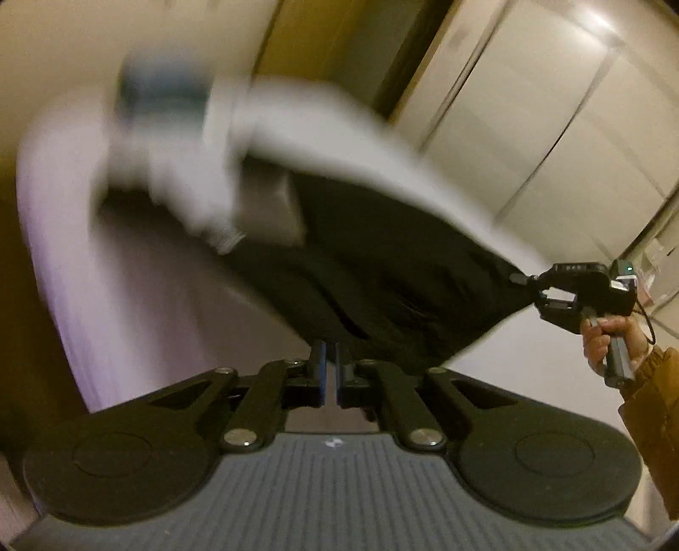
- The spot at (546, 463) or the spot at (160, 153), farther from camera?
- The spot at (160, 153), by depth.
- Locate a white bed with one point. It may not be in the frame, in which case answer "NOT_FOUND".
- (126, 263)
